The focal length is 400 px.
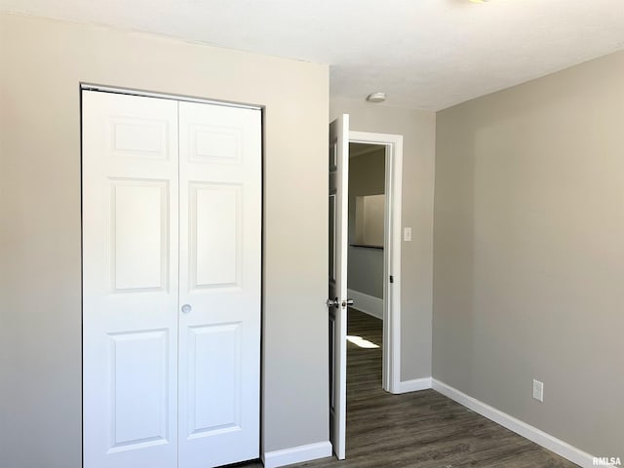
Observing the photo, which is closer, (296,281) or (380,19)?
(380,19)

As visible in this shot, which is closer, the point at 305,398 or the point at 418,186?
the point at 305,398

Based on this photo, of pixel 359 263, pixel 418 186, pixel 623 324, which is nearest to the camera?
pixel 623 324

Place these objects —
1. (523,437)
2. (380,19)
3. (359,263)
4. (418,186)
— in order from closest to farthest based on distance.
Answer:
(380,19) → (523,437) → (418,186) → (359,263)

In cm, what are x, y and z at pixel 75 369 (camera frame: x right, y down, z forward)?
(-117, 67, 198)

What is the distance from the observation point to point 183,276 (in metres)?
2.21

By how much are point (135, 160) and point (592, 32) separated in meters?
2.39

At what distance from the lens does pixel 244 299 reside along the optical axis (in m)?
2.33

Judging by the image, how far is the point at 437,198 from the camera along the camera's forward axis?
3498mm

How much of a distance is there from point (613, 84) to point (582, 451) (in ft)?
6.99

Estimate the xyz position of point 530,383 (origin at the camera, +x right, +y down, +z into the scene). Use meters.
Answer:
(1.47, 1.00, 2.69)

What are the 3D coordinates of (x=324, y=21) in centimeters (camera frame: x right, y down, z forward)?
(6, -100, 189)

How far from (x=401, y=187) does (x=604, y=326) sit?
1.70 m

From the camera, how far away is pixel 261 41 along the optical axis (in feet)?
6.93

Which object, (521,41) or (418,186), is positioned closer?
(521,41)

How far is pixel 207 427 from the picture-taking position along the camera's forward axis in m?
2.28

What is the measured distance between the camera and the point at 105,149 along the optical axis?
2.03 meters

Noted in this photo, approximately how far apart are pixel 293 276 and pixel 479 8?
1.63 meters

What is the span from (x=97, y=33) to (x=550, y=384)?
3.29m

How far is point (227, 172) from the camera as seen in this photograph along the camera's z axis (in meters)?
2.28

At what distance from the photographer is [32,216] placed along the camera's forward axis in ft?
6.22

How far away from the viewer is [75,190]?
6.43ft

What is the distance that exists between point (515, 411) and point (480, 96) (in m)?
2.32
